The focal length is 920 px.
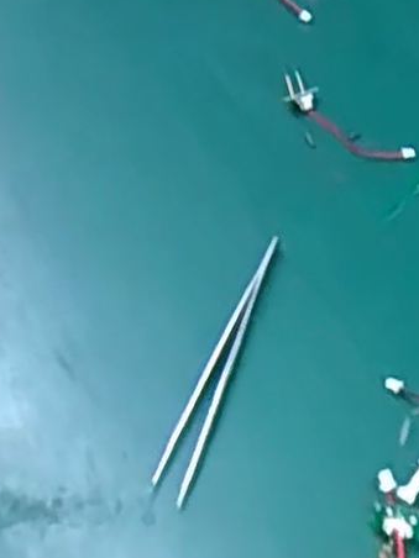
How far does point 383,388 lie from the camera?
0.320m

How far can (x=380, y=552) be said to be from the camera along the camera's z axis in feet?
0.932

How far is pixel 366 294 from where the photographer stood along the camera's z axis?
0.345m

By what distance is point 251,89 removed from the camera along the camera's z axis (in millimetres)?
404

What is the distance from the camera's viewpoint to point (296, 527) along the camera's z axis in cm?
29.2

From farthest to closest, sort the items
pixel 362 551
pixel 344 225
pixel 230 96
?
1. pixel 230 96
2. pixel 344 225
3. pixel 362 551

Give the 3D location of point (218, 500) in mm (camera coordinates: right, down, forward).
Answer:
(2, 67, 297)

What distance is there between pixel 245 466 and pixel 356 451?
0.036 meters

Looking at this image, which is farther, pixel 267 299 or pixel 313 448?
pixel 267 299

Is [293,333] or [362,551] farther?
[293,333]

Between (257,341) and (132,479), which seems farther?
(257,341)

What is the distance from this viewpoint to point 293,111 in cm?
39.9

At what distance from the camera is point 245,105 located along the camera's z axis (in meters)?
0.399

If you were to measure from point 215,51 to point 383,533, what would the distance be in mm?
229

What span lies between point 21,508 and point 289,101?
202 mm

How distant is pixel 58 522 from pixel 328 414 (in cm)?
9.3

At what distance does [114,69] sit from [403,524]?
0.236 metres

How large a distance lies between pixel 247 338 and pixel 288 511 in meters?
0.062

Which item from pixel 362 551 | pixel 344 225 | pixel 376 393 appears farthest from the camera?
pixel 344 225

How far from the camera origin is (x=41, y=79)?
420 millimetres

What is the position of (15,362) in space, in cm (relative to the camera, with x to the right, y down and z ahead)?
(-6.8, 2.9, 32.5)

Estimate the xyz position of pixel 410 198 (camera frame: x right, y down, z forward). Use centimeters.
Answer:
(8.0, -3.3, 37.4)

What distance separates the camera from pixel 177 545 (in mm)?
290
